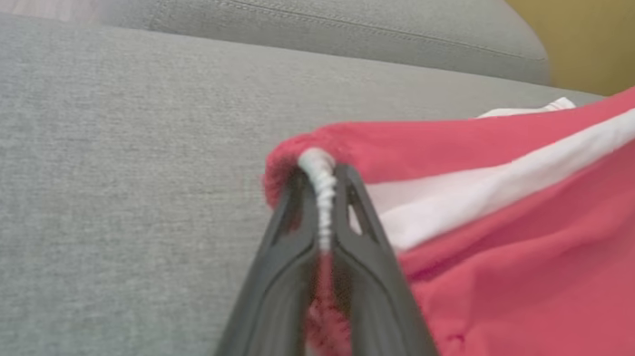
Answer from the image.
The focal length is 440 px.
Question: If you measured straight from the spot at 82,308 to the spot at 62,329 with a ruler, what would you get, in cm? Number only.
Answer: 0.7

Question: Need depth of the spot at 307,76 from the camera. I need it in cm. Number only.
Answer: 25.6

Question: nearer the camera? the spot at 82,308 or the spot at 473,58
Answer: spot at 82,308

